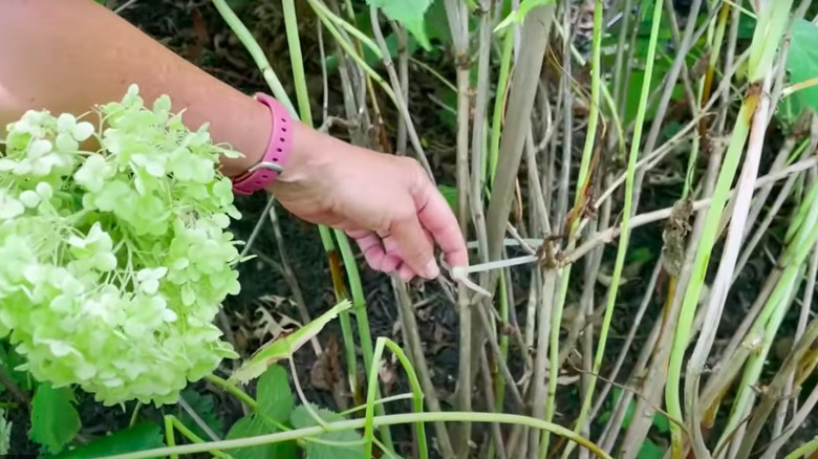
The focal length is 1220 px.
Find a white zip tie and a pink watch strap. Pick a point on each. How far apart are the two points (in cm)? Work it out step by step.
White zip tie: pixel (485, 267), depth ≈ 97.9 cm
Pink watch strap: pixel (272, 151), depth ≈ 87.2 cm
Difference across the image ≈ 18.1 cm
Depth difference = 97.9 − 87.2 = 10.7 cm
Straight-line distance = √(difference across the image² + depth difference²) = √(18.1² + 10.7²) = 21.0 cm
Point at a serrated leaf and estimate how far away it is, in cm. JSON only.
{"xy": [284, 346], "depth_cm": 83.9}
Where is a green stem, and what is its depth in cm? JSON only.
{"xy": [362, 320], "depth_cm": 111.5}
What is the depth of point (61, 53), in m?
0.763
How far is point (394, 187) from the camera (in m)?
0.927
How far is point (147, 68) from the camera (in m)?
0.799
